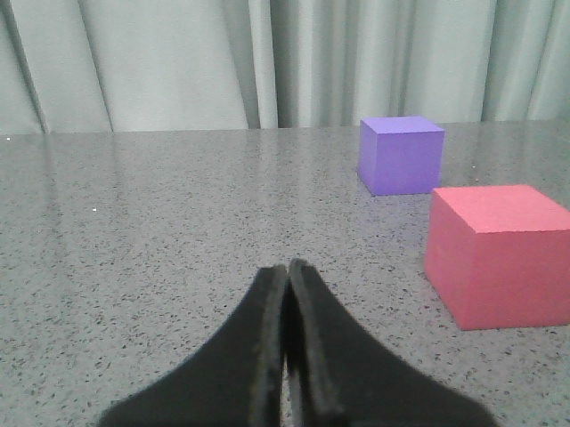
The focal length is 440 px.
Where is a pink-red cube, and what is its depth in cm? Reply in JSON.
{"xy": [497, 255], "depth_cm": 21.5}
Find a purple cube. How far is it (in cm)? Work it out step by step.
Position in the image: (401, 147)
Edges: (359, 155), (441, 155)
Size in the image = 441 - 359 = 82 px
Actual size: about 7.8 cm
Depth = focal length * actual size / size in the image = 440 * 7.8 / 82 = 41.9 cm
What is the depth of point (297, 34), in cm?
60.7
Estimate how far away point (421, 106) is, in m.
0.665
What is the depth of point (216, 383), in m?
0.065
